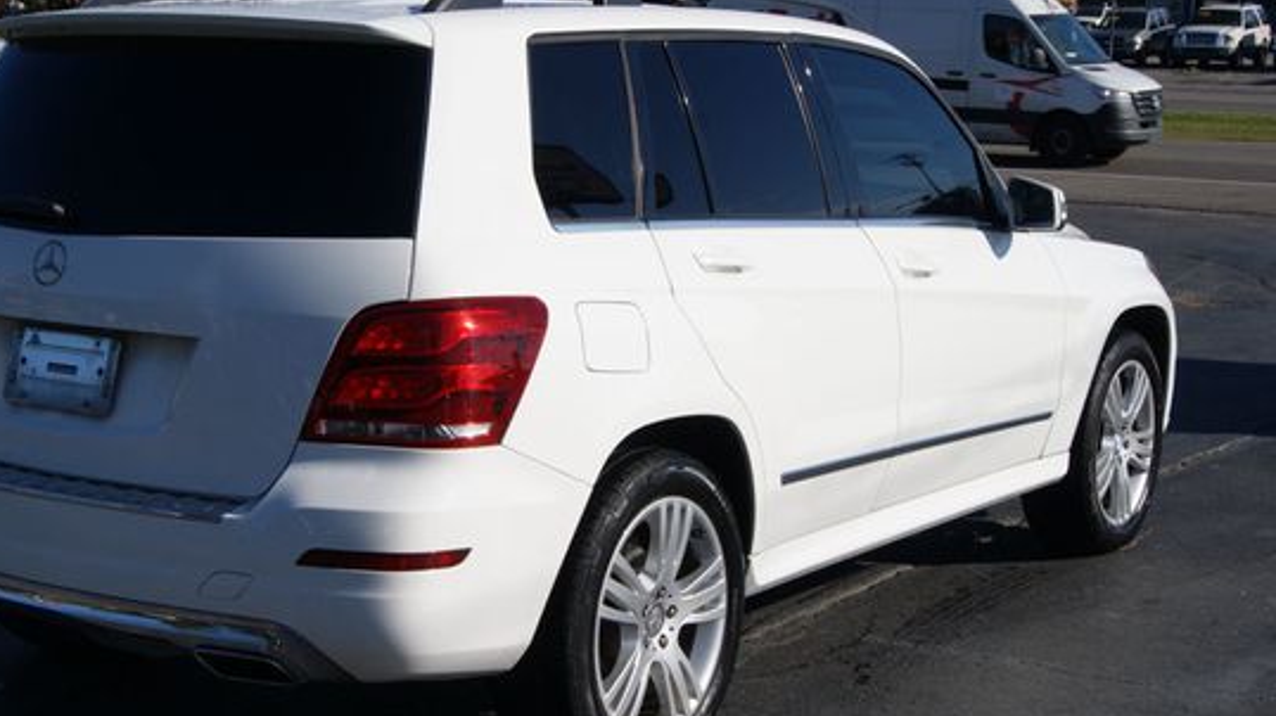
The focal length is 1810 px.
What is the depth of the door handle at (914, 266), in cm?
432.0
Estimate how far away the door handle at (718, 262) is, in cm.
381.5
